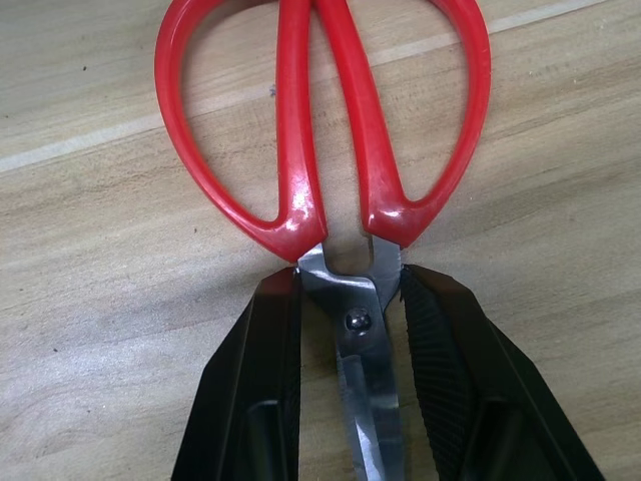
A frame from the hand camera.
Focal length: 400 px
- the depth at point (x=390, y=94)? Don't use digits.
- Eleven centimetres
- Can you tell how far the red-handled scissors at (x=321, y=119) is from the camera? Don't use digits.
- Eleven centimetres
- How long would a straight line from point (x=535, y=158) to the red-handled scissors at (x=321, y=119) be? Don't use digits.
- Six centimetres
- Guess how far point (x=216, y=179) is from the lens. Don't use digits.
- Eleven centimetres
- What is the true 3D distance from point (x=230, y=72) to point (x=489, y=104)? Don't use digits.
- Seven centimetres
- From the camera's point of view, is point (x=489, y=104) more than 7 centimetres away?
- Yes
